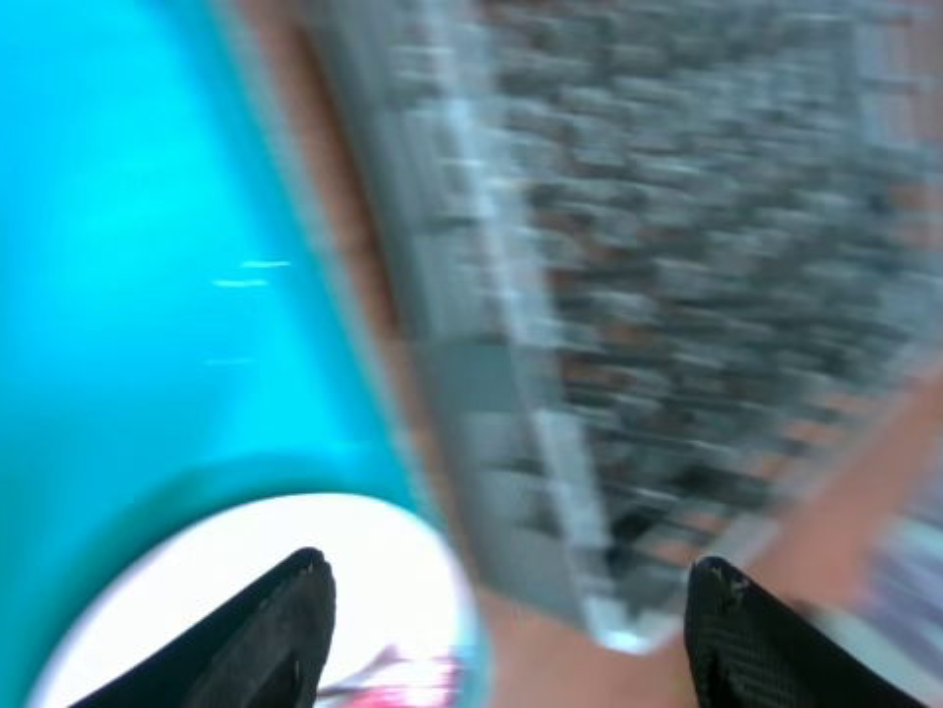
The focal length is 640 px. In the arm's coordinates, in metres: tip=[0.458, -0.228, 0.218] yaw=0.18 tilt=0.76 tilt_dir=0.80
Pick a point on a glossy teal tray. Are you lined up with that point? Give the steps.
Glossy teal tray: at (128, 392)
Going straight down, the gripper lands at: (193, 415)
Error right in the image ~ -0.024 m
Error up in the image ~ 0.012 m
Image right, in the arm's axes = (cos(yaw), sin(yaw)) = (cos(0.18), sin(0.18)) = (0.984, 0.179)
Image up, in the arm's axes = (-sin(yaw), cos(yaw)) = (-0.179, 0.984)
Move = error right * image right + error up * image up = -0.024 * (0.984, 0.179) + 0.012 * (-0.179, 0.984) = (-0.026, 0.008) m
New position = tip + move = (0.458, -0.228) + (-0.026, 0.008) = (0.432, -0.220) m
Length of the move = sqrt((-0.026)**2 + 0.008**2) = 0.027 m
Lined up (within 0.02 m)? 0.027 >= 0.02, so no
